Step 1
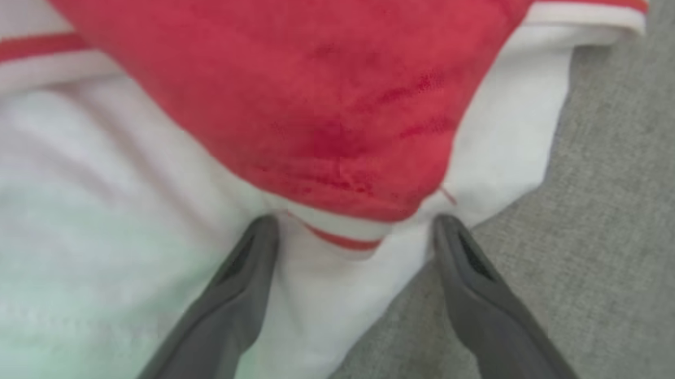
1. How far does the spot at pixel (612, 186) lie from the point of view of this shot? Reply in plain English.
Approximately 3.9 in.
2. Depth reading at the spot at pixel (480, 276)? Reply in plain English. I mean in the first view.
It's 3.2 in away.
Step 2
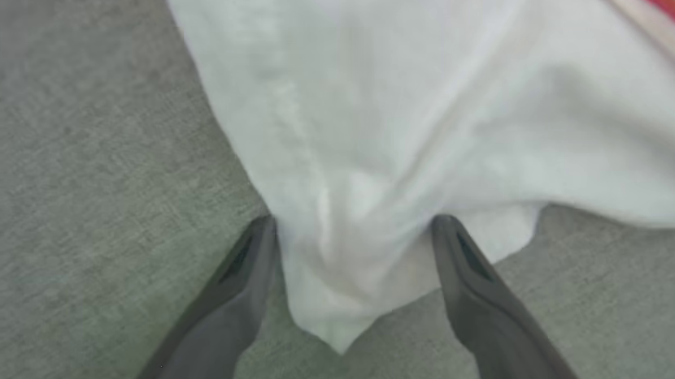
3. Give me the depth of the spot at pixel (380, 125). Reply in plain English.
About 3.7 in from the camera.
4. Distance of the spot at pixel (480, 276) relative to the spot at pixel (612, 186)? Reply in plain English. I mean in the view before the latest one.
Estimated: 1.9 in.
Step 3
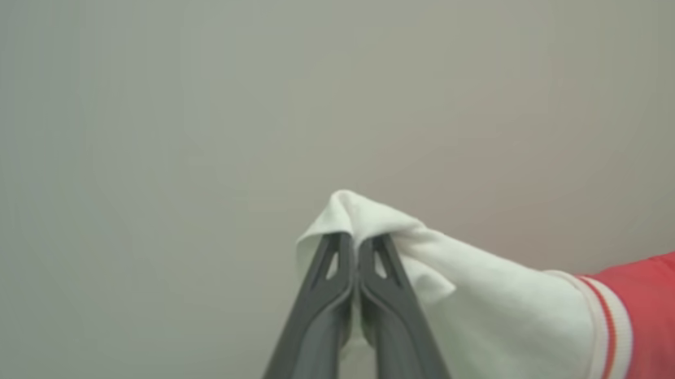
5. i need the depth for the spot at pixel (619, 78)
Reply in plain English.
Roughly 14.9 in from the viewpoint.
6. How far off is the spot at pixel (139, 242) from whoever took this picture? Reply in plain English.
Roughly 12.8 in from the viewpoint.
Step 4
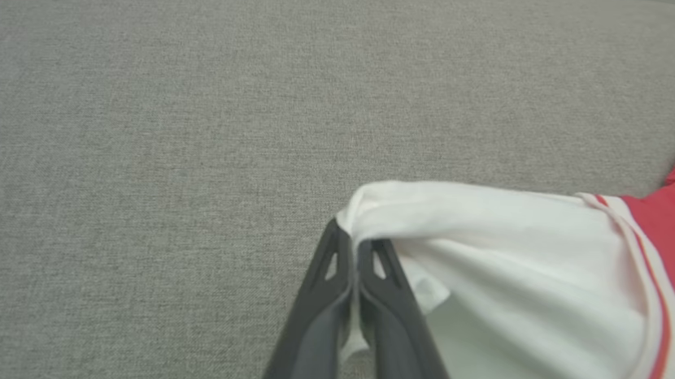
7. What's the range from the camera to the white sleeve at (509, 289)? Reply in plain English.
It's about 4.0 in away.
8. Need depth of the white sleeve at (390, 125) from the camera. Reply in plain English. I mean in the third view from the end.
The white sleeve at (390, 125) sits about 3.7 in away.
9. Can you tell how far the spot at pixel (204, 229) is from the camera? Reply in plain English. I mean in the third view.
Its depth is about 13.1 in.
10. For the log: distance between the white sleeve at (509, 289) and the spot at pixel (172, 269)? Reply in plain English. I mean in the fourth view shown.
Roughly 5.1 in.
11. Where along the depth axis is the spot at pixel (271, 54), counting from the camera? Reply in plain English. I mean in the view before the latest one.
12.1 in, roughly.
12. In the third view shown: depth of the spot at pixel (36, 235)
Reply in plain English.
Estimated at 12.3 in.
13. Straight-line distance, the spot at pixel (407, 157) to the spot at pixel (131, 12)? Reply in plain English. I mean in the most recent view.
Straight line: 8.6 in.
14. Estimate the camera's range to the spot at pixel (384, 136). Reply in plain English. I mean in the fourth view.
That's 8.6 in.
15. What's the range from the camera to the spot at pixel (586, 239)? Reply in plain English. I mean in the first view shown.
3.9 in or so.
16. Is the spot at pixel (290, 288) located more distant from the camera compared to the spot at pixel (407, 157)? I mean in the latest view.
No.
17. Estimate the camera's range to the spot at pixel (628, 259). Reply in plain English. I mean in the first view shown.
It's about 3.9 in away.
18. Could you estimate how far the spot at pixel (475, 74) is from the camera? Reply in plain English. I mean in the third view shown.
Around 13.3 in.
